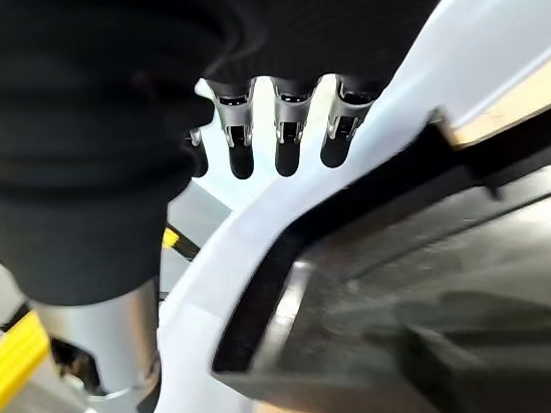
Checking pixel (498, 240) against pixel (132, 287), the farther from the camera turns out to be pixel (498, 240).
Pixel (396, 52) appears at a camera distance of 8.0 cm.
Pixel (144, 395) appears at a camera distance of 7.8 cm.
Pixel (125, 362) is at a depth of 7.1 cm.
